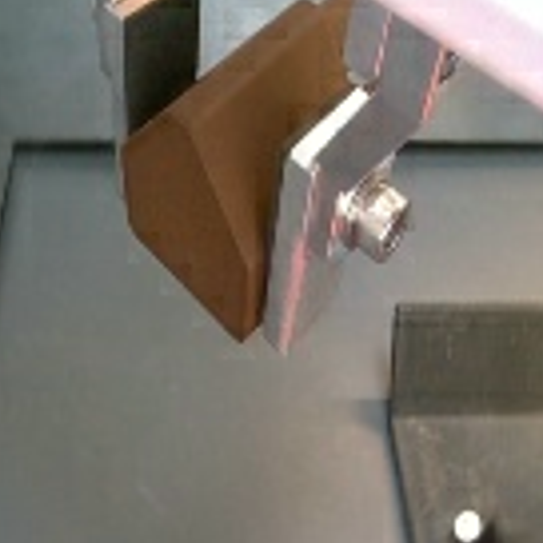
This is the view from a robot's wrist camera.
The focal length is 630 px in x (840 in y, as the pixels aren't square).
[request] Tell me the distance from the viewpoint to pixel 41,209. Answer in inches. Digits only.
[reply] 14.1
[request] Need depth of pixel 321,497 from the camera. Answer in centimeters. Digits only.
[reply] 28.6
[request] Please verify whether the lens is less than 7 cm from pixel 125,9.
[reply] No.
